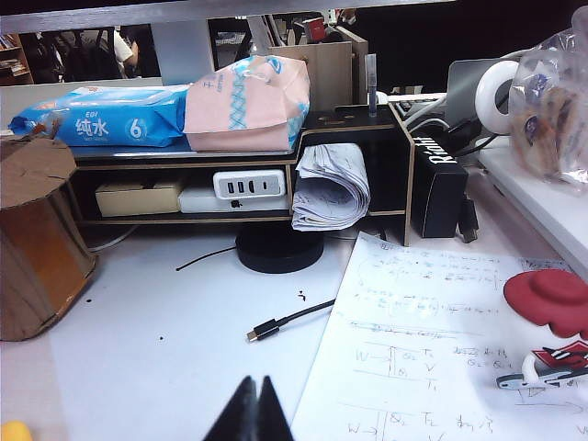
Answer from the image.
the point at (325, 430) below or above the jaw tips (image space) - Below
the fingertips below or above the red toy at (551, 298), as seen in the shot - Below
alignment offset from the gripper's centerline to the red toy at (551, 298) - Right by 16.8cm, down by 10.2cm
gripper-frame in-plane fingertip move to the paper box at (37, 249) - Left by 22.3cm, down by 13.0cm
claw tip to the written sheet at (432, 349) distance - 26.7cm
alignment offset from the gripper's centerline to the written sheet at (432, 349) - Right by 11.0cm, down by 17.7cm
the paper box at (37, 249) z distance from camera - 36.3cm
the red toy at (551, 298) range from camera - 26.9cm
